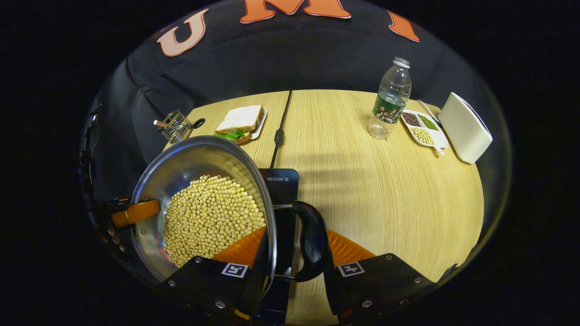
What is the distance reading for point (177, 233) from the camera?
0.557 feet

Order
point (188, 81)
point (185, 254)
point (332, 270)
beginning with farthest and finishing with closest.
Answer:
point (188, 81) → point (185, 254) → point (332, 270)

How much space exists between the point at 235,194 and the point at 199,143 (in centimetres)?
8.8

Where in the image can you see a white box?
(466,129)

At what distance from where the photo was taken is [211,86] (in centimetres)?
43.9

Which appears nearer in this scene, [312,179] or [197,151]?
[197,151]

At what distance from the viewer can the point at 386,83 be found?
167 millimetres

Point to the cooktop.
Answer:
(280, 181)

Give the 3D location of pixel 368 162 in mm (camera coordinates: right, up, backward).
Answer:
(162, 32, -261)

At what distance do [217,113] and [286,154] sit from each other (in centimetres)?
37.6

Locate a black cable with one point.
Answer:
[279, 131]

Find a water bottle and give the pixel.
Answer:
(390, 99)

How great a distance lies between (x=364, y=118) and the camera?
32.3 centimetres

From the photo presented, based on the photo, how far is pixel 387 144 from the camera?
10.76 inches

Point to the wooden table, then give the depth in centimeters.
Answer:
(384,190), 22.7 centimeters

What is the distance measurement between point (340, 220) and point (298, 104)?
1.216 ft

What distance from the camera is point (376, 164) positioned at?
10.08 inches

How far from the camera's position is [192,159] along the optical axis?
0.604 feet

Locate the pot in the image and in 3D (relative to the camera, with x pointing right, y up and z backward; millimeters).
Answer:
(190,158), at (-136, 31, -181)

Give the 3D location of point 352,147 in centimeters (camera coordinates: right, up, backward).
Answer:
(13.8, 7.1, -28.6)

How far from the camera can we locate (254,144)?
1.107ft

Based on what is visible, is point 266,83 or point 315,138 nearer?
point 315,138

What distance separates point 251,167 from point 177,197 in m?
0.175
